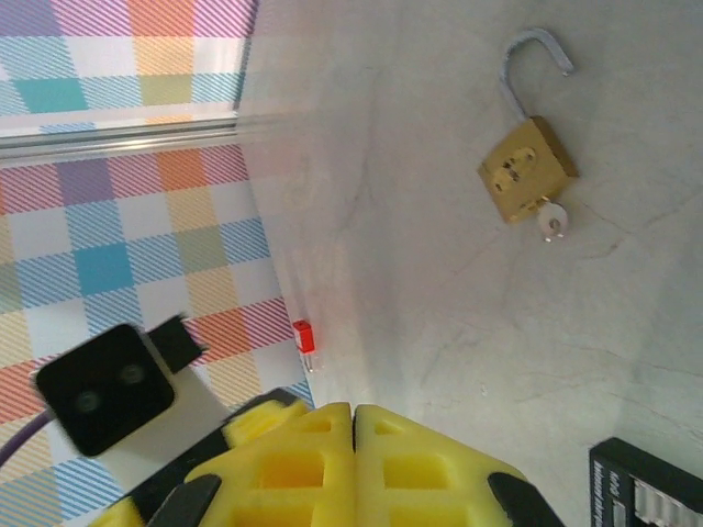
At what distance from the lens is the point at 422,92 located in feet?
1.03

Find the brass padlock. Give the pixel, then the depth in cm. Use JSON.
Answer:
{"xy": [527, 167], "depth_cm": 22.6}

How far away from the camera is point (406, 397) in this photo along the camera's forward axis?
17.52 inches

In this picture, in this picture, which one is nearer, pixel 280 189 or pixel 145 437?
pixel 145 437

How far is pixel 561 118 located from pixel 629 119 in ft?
0.11

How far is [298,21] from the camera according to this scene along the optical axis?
0.48 m

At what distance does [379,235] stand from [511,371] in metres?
0.18

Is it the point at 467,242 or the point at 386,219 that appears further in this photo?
the point at 386,219

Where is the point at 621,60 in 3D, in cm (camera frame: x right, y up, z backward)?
(12.1, 9.0, -18.7)

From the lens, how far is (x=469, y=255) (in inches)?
12.15

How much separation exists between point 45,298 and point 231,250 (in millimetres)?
328

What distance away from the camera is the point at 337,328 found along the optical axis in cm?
58.6

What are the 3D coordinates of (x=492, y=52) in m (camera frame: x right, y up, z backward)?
(0.085, 0.124, -0.250)

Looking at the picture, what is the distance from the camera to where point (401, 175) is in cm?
36.5

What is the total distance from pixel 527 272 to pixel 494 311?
45 millimetres

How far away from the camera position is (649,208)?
190 mm

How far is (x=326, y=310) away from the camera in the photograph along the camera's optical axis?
0.61 metres
